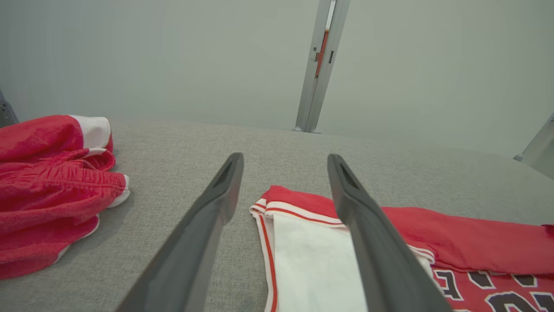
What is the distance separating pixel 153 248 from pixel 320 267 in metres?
0.145

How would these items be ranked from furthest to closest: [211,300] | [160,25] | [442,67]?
[442,67] → [160,25] → [211,300]

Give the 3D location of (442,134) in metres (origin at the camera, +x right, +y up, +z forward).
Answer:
(0.637, 0.058, 0.792)

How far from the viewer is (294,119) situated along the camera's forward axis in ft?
2.392

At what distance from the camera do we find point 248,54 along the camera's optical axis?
1.998 ft

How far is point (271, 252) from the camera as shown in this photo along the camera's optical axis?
19.0cm

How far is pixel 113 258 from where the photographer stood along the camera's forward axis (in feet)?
0.564

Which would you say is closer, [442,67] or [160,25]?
[160,25]

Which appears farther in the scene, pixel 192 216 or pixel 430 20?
pixel 430 20

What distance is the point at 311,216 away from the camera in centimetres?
20.4

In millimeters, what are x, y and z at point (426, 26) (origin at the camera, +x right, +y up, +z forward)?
(433, 358, 586)

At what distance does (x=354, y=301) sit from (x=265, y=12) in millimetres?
633

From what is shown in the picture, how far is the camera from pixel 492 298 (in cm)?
17.7

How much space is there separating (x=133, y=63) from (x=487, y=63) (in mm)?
1111

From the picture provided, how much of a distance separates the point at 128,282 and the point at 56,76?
0.789m

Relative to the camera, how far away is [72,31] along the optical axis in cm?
54.7

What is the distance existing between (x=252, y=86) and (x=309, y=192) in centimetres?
48.2

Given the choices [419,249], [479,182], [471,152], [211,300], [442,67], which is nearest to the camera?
[211,300]

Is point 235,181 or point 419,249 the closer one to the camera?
point 235,181

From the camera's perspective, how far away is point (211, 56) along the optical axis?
0.607m

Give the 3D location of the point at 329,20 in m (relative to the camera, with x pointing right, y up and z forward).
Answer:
(0.145, 0.360, 0.576)

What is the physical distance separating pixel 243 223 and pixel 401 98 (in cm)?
71.0

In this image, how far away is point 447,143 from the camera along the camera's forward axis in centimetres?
81.4
